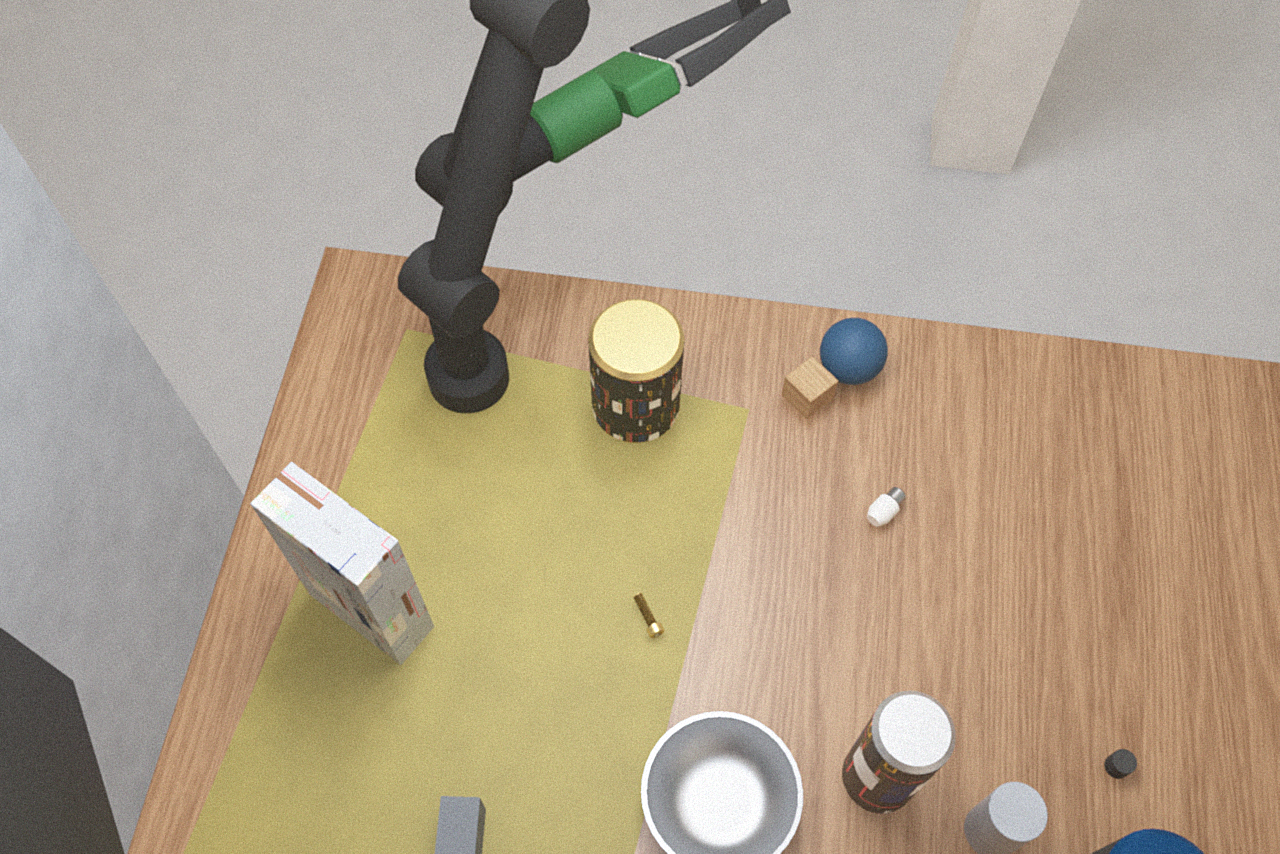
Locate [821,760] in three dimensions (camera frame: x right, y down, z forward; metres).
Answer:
(0.133, 0.244, 0.897)

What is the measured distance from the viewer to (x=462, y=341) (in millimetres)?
957

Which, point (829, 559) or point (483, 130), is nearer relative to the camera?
point (483, 130)

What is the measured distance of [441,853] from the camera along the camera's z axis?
0.82 meters

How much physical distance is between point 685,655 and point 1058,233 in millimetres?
1328

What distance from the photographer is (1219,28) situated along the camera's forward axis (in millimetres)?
2208

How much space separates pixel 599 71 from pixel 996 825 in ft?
2.11

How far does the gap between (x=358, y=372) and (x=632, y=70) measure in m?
0.34

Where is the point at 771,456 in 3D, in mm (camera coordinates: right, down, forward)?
(109, 24, 1015)

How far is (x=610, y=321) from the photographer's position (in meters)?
0.94

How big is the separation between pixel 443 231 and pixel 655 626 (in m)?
0.33

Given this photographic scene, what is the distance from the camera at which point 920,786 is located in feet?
2.65

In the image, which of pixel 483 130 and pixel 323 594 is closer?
pixel 483 130

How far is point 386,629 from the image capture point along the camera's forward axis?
2.831 ft

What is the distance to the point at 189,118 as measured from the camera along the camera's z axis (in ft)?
6.87

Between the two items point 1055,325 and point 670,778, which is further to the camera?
point 1055,325

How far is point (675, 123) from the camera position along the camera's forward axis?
2.09 m

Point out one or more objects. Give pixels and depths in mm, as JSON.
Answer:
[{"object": "plug", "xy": [886, 507], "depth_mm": 973}, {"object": "cap", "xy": [1120, 763], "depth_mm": 880}]
